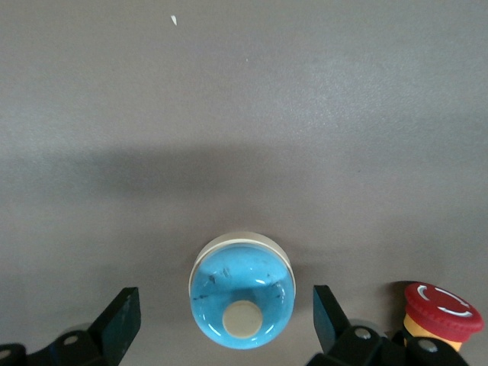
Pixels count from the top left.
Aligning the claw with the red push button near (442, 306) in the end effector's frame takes 12 centimeters right and 1 centimeter down.
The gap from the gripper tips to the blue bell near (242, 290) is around 2 centimeters.
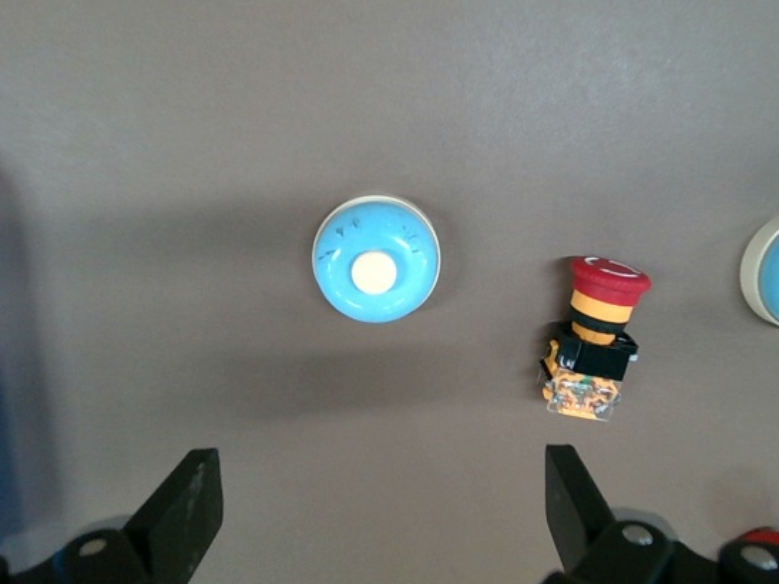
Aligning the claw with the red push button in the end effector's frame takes 10 centimeters right and 1 centimeter up.
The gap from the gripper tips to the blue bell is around 10 centimeters.
